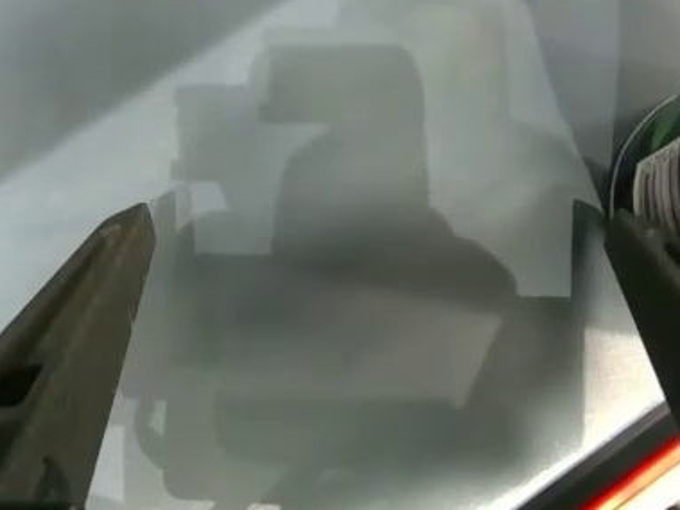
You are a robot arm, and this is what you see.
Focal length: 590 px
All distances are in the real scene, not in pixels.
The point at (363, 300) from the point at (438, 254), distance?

2.1cm

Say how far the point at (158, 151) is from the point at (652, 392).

13.4cm

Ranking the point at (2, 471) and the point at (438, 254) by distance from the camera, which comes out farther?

the point at (438, 254)

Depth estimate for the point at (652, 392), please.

13.3cm

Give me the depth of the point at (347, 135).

14.9cm

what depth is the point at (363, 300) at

14.1cm

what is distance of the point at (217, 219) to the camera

14.7cm

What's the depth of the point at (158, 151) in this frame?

15.2cm

